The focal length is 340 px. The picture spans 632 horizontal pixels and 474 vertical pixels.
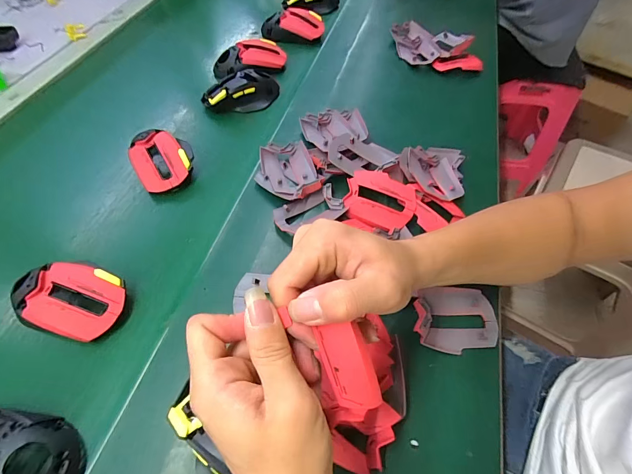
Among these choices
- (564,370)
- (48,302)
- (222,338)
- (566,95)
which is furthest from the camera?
(566,95)

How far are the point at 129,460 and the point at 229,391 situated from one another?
0.159m

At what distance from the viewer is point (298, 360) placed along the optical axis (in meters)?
0.198

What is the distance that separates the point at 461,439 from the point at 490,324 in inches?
4.19

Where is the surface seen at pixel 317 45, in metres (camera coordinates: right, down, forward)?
(0.003, -0.344, 0.616)

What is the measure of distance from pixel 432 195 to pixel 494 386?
20.0 cm

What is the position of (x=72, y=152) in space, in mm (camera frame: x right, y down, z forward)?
(-388, -135, 547)

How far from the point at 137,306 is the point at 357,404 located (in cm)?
24.6

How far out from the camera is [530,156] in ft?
3.667

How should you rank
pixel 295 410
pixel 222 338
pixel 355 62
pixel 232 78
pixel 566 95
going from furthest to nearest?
1. pixel 566 95
2. pixel 355 62
3. pixel 232 78
4. pixel 222 338
5. pixel 295 410

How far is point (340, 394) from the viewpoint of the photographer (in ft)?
0.639

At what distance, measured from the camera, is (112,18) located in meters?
0.665

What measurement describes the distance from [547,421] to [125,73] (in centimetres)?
81.5

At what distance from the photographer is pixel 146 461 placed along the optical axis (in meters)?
0.259

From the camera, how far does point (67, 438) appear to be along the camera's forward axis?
264mm

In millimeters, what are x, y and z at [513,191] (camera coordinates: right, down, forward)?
(678, -155, 1176)

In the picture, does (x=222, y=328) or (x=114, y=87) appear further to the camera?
(x=114, y=87)

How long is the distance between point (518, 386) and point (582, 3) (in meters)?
0.920

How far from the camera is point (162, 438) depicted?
0.885 feet

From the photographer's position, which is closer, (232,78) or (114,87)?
(232,78)

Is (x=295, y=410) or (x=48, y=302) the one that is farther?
(x=48, y=302)

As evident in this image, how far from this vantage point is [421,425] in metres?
0.280

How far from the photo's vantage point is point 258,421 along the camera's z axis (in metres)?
0.166
